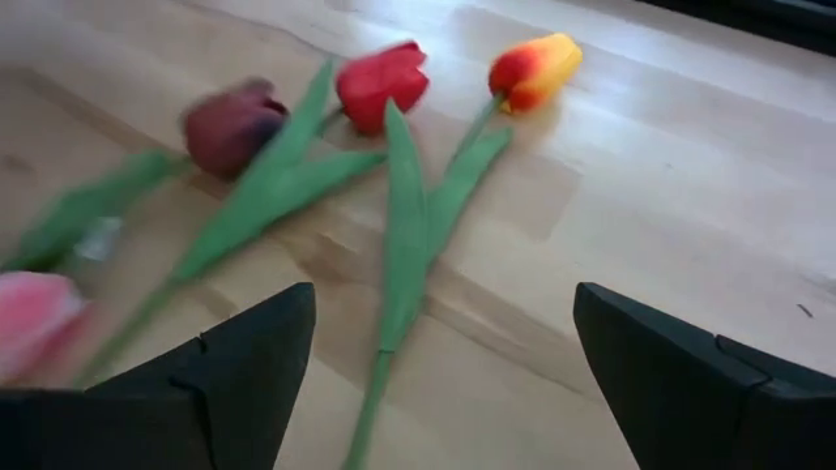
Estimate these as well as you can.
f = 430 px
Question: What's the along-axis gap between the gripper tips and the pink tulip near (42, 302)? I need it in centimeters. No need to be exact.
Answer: ~4 centimeters

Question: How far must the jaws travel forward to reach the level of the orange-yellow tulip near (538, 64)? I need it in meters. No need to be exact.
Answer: ~0.12 meters

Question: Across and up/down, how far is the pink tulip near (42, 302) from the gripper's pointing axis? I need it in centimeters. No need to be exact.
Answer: Left 15 centimeters / down 2 centimeters

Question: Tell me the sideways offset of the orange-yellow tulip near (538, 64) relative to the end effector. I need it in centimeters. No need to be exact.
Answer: Right 5 centimeters

